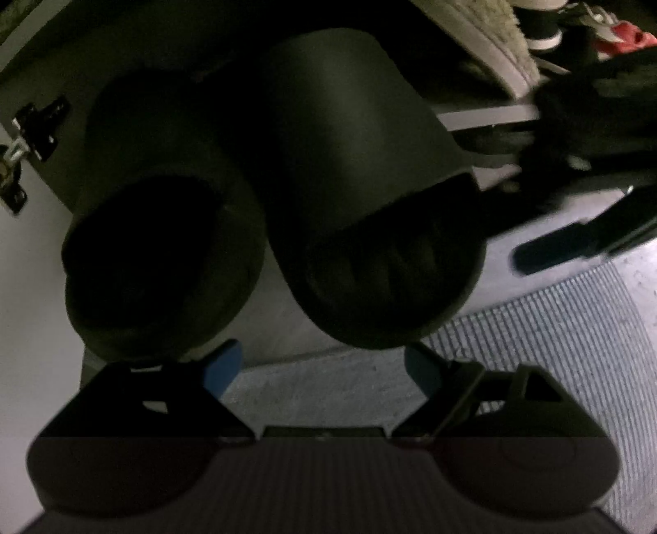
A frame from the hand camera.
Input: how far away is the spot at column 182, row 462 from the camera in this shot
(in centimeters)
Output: About 4.8 cm
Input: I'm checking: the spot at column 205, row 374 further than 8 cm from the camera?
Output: Yes
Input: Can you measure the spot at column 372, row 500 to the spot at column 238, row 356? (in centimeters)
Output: About 10.7 cm
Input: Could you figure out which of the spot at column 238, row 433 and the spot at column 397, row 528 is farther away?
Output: The spot at column 238, row 433
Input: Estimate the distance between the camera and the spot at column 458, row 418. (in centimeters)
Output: About 7.0 cm
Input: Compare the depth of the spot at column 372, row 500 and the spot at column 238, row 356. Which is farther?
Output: The spot at column 238, row 356
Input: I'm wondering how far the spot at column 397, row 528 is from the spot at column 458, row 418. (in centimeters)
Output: About 4.4 cm
